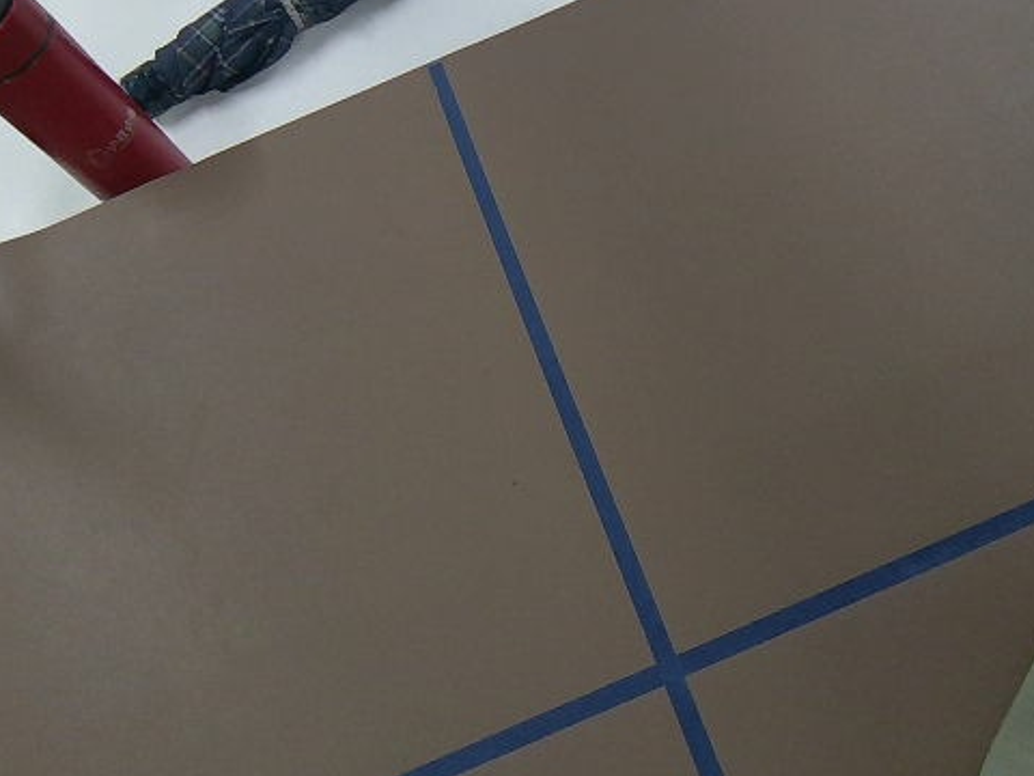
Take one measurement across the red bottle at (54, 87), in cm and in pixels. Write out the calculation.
True span ≈ 5.9 cm
Opposite edges: (15, 126), (86, 57)
Span in pixels = √((86 − 15)² + (126 − 57)²) = 99 px
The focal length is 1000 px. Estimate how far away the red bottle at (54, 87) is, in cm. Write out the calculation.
Distance = focal length × true span ÷ span in pixels = 1000 × 5.9 ÷ 99 = 59.6 cm
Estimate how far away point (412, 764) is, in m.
0.467
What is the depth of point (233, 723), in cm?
48.9
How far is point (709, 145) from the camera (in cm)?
58.7
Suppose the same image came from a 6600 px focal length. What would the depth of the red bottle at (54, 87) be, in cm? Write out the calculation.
Distance = focal length × true span ÷ span in pixels = 6600 × 5.9 ÷ 99 = 393.3 cm
